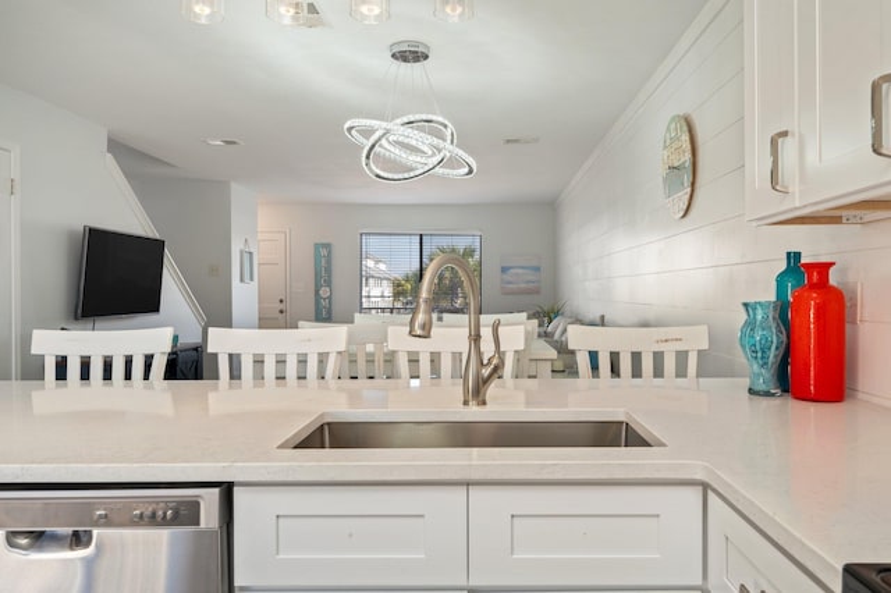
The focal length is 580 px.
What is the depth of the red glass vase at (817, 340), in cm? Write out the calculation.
Endpoints: (818, 261), (818, 402)
Physical size ~ 32.7 cm
Size in pixels = 402 - 261 = 141 px
Depth = focal length * physical size / size in pixels = 580 * 32.7 / 141 = 134.5 cm
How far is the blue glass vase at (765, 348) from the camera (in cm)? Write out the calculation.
Endpoints: (762, 300), (762, 396)
Physical size ~ 23.7 cm
Size in pixels = 396 - 300 = 96 px
Depth = focal length * physical size / size in pixels = 580 * 23.7 / 96 = 143.2 cm
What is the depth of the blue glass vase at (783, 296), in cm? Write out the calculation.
Endpoints: (791, 251), (785, 392)
Physical size ~ 37.4 cm
Size in pixels = sqrt((791 - 785)**2 + (392 - 251)**2) = 141 px
Depth = focal length * physical size / size in pixels = 580 * 37.4 / 141 = 153.8 cm
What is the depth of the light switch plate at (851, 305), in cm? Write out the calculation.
Endpoints: (850, 281), (850, 323)
Physical size ~ 10.6 cm
Size in pixels = 323 - 281 = 42 px
Depth = focal length * physical size / size in pixels = 580 * 10.6 / 42 = 146.4 cm
